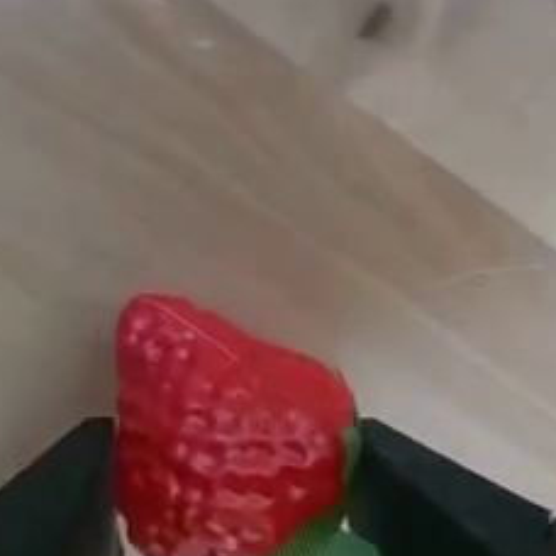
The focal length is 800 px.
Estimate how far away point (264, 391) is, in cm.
9.4
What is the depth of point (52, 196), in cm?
10.3
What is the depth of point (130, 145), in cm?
10.1
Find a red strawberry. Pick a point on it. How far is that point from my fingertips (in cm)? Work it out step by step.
Where the fingertips would meet: pixel (249, 452), depth ≈ 10.9 cm
Red strawberry: pixel (235, 408), depth ≈ 9.3 cm
Ahead = object depth − fingertip depth = 9.3 − 10.9 = -1.6 cm
Right of the fingertips ≈ -0.3 cm
Down from the fingertips ≈ -0.8 cm
Distance = √(ahead² + right² + down²) = √((-1.6)² + (-0.3)² + (-0.8)²) = 1.8 cm
